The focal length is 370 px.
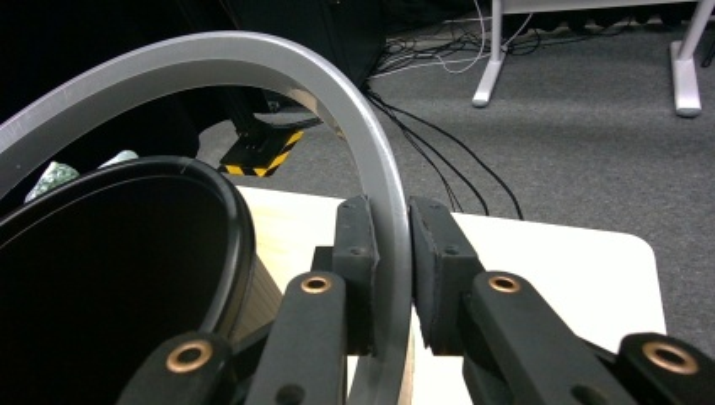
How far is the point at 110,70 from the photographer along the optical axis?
16.9cm

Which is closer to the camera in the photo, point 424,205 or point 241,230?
point 424,205

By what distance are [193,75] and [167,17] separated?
152.3cm

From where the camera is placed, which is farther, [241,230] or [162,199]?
[162,199]

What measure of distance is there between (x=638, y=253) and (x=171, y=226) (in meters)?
0.498

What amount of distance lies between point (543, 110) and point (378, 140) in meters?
1.692

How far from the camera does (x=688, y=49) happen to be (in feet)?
4.849

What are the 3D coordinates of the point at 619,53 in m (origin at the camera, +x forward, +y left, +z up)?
(1.703, -1.233, 0.698)

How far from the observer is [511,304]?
0.209 ft

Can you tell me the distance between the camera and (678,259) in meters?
1.020

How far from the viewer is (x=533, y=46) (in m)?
1.909

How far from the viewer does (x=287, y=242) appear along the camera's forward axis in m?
0.555

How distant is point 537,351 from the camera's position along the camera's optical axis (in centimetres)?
5.3

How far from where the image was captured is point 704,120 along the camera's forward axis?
1.320 metres

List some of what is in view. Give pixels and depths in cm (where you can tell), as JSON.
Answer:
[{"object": "band", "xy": [388, 253]}, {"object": "bin", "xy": [127, 260], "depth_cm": 32.7}]

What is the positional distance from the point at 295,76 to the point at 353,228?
0.296 feet

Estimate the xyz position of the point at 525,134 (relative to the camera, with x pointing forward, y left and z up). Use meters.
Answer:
(1.495, -0.691, 0.278)

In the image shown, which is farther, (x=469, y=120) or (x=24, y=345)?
(x=469, y=120)
